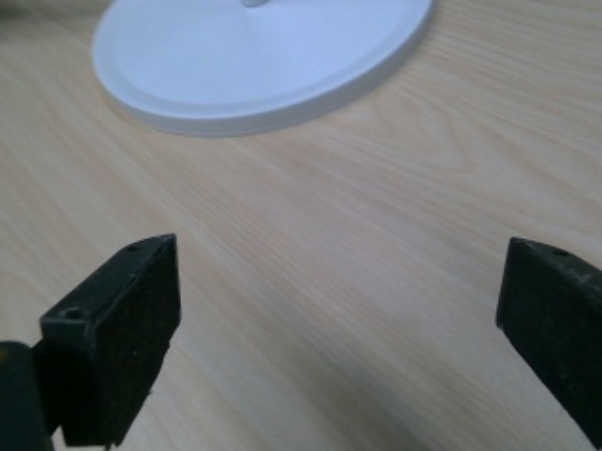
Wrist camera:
- line length the surface at (89,384) to the surface at (563,104): 202mm
- the surface at (36,31) depth value: 300mm
- distance from camera to the surface at (89,384): 62mm
- measured distance the surface at (158,418) to the surface at (426,431): 86mm
- the surface at (563,104) range from camera: 178mm
- the surface at (471,74) camera distance: 197mm
